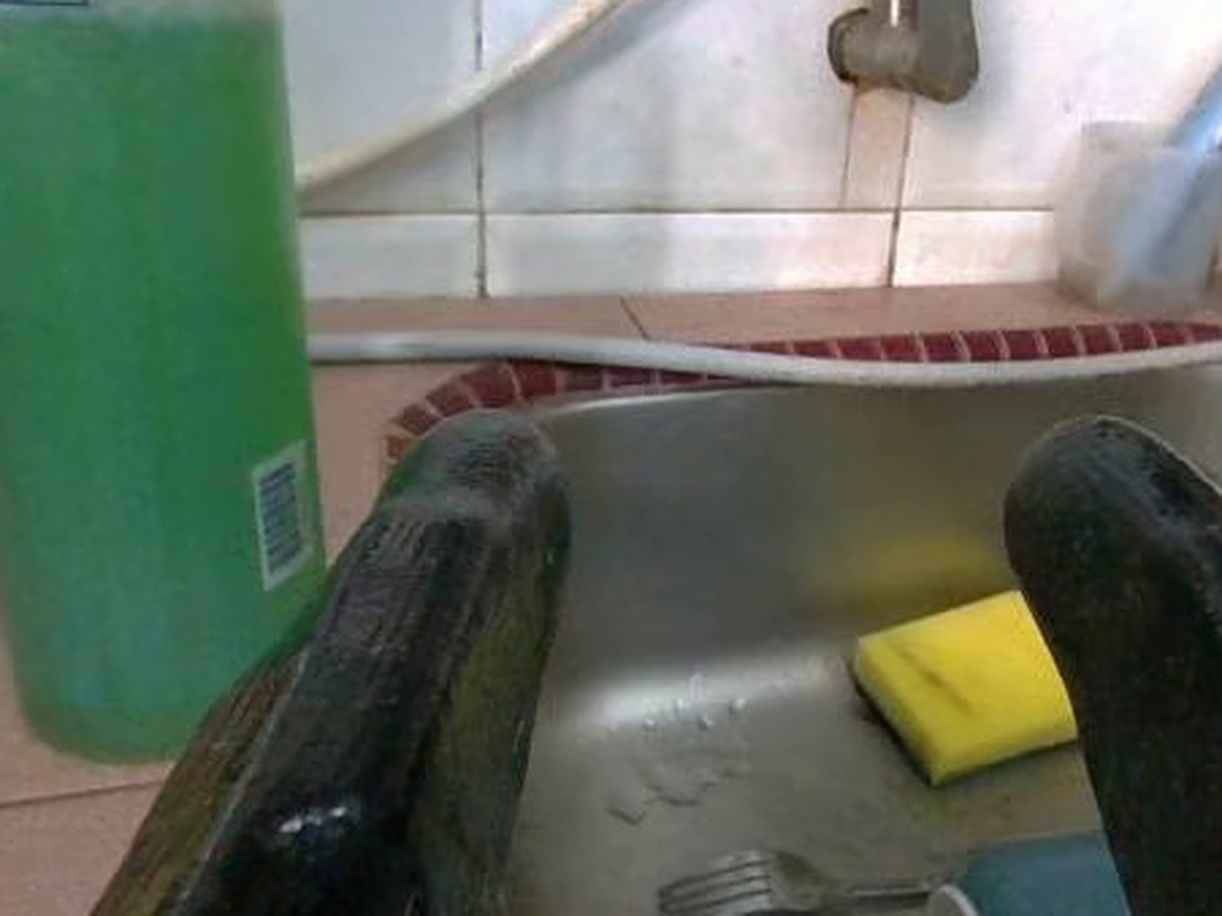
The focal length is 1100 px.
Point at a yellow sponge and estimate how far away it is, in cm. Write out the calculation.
Position in the image: (963, 678)
Opposite edges: (938, 615), (986, 762)
Size in pixels = √((986 − 938)² + (762 − 615)²) = 155 px
True size ≈ 6.4 cm
Distance = focal length × true size / size in pixels = 1100 × 6.4 / 155 = 45.4 cm
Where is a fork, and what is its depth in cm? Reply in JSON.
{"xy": [741, 884], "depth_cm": 38.3}
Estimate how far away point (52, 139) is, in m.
0.157
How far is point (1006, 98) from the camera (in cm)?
49.5
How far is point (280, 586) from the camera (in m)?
0.204
